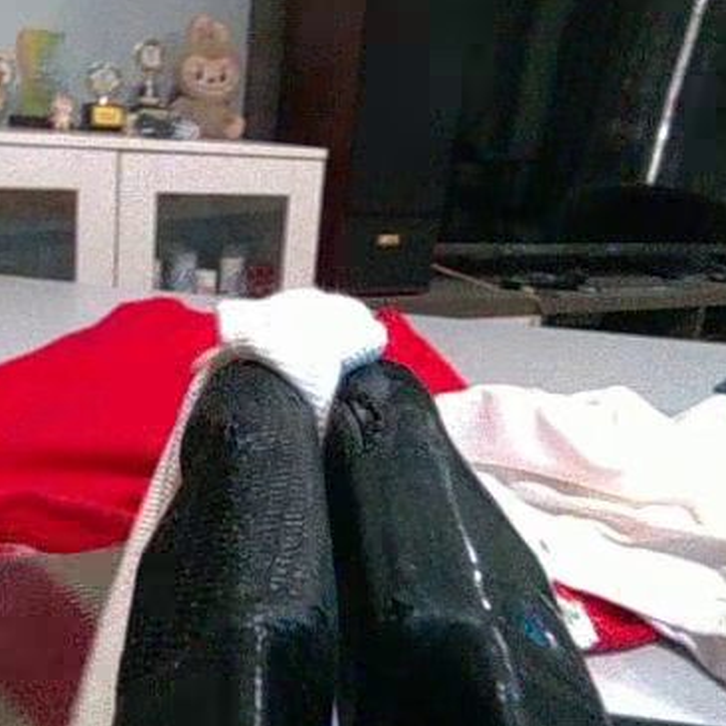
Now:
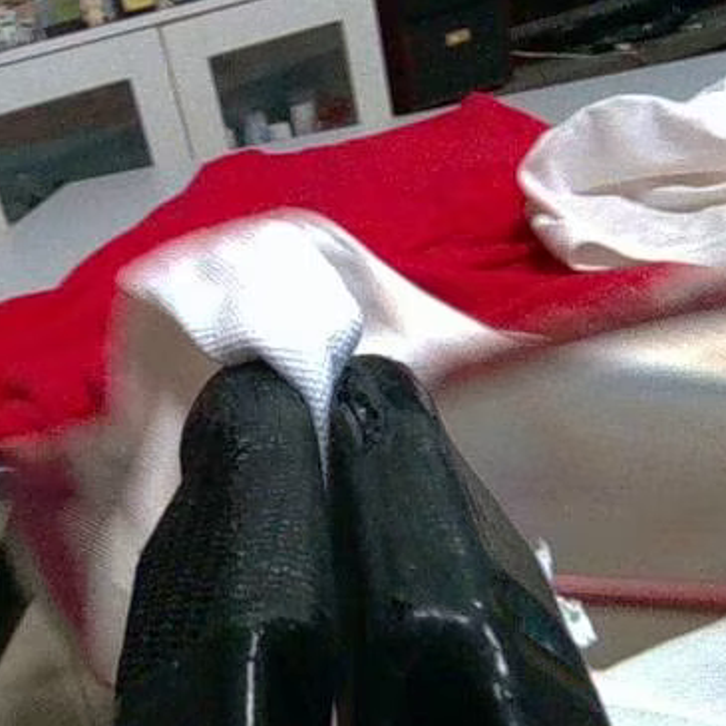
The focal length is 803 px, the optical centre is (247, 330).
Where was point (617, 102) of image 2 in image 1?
[508, 391]
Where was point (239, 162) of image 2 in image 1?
[157, 309]
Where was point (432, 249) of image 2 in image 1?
hidden
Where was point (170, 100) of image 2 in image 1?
[108, 220]
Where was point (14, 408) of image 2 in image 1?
out of view
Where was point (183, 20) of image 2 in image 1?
[144, 153]
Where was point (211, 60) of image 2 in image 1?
[160, 196]
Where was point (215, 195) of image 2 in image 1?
[125, 338]
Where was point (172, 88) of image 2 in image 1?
[113, 210]
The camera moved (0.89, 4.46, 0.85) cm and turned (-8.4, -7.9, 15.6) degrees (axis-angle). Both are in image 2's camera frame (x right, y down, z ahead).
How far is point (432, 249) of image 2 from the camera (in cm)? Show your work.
Match in image 1: hidden, so can't triangulate
Depth ≈ 51.4 cm
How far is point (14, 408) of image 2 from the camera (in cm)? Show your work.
Match in image 1: out of view, so can't triangulate
Depth ≈ 41.1 cm
